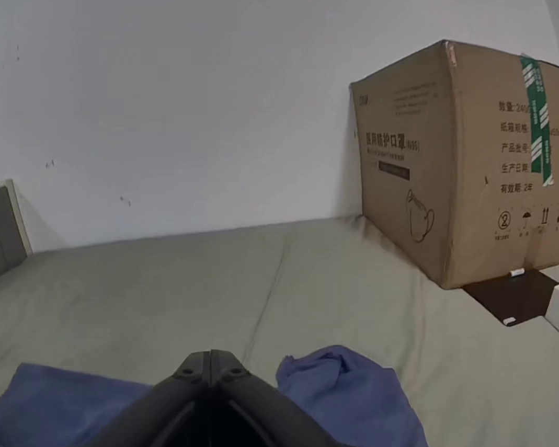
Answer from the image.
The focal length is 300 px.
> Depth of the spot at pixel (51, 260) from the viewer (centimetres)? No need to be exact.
93 cm, roughly.
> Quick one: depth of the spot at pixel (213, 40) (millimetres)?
Roughly 935 mm.
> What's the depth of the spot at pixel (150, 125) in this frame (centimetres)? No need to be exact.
100 cm from the camera.
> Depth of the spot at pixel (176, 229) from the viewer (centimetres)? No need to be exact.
I'd say 112 cm.
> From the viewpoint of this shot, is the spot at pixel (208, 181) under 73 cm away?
No
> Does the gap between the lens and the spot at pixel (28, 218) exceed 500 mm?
Yes
